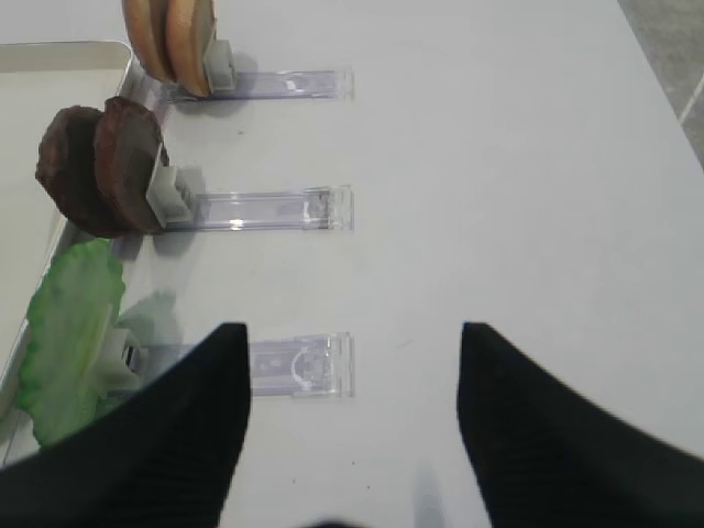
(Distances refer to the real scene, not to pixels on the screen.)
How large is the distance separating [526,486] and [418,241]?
1.019 feet

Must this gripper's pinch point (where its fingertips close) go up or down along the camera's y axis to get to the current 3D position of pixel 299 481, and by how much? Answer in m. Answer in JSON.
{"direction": "down", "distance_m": 0.104}

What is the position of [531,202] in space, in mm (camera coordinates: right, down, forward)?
(133, -33, 406)

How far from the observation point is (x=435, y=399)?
32.1 centimetres

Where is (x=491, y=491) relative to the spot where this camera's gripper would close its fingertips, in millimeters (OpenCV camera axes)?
(26, 20, -22)

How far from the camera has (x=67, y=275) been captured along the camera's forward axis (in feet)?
0.856

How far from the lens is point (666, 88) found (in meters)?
0.483

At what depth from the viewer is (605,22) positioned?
537 mm

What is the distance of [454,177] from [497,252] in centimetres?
7.6

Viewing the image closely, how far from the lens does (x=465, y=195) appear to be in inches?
16.24

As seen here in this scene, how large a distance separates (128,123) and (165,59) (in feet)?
0.397

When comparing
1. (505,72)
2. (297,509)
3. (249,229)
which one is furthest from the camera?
(505,72)

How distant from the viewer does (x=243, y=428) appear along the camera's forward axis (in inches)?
4.47

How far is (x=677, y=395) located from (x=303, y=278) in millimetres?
241

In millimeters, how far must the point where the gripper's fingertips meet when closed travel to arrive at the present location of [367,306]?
237

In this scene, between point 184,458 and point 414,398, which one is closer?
point 184,458

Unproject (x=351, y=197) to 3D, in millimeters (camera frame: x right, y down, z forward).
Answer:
(-3, -39, 415)

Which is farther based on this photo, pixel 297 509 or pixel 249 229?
pixel 249 229

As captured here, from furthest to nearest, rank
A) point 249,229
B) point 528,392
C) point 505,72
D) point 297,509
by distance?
point 505,72 → point 249,229 → point 297,509 → point 528,392

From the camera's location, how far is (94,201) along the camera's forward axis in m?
0.345

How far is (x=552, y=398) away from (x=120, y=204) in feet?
1.015

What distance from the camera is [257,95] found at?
0.489m

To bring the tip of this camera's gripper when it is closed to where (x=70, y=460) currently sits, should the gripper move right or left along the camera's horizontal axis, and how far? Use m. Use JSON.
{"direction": "left", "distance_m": 0.034}

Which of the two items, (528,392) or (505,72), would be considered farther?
(505,72)

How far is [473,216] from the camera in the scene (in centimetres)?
40.0

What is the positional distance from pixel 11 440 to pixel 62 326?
118 millimetres

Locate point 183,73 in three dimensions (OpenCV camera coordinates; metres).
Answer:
(-0.141, -0.142, 0.442)
